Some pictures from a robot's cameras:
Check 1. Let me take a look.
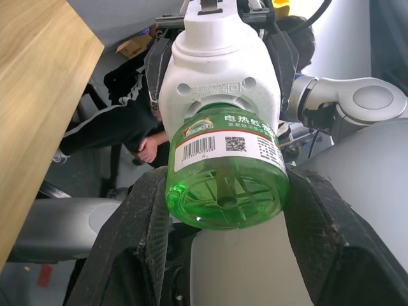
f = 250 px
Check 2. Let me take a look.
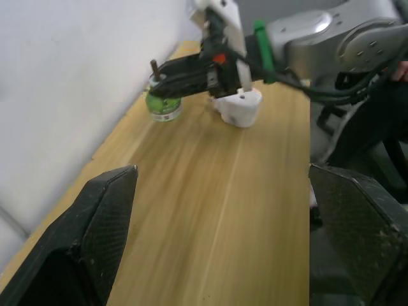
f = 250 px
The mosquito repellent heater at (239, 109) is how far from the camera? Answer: Around 35.4 centimetres
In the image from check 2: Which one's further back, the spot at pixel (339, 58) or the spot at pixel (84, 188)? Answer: The spot at pixel (339, 58)
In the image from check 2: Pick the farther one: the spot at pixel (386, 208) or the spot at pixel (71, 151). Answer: The spot at pixel (71, 151)
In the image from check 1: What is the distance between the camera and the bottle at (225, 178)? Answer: Around 7.5 centimetres
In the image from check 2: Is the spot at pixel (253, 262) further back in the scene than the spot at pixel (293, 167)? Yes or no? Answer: No
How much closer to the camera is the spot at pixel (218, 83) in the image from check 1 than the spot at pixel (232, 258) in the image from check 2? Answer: 15.0 centimetres
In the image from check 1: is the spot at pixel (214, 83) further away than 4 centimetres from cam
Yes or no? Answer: Yes
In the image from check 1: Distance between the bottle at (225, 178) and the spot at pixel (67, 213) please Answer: Around 40.1 centimetres
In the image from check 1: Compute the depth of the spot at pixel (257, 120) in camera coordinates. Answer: Around 8.6 centimetres
